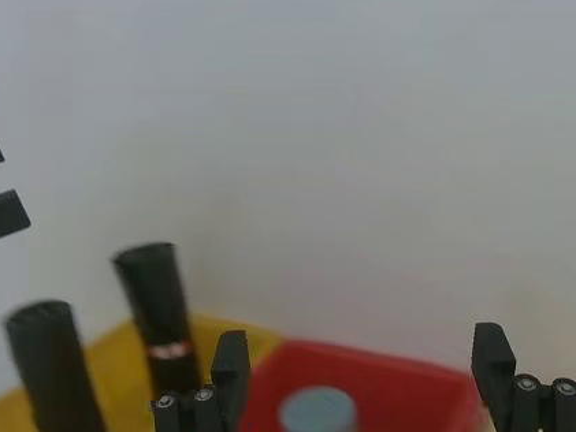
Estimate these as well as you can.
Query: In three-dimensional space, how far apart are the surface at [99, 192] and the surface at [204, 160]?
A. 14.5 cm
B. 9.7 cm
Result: A. 14.5 cm
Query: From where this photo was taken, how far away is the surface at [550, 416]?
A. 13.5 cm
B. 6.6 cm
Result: A. 13.5 cm
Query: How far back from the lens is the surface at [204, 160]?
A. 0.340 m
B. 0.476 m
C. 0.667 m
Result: B. 0.476 m
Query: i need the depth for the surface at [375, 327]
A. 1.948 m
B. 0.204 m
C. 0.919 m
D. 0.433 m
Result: D. 0.433 m
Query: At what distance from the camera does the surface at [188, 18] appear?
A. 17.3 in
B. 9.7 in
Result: A. 17.3 in
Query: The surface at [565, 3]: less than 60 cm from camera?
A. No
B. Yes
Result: B. Yes
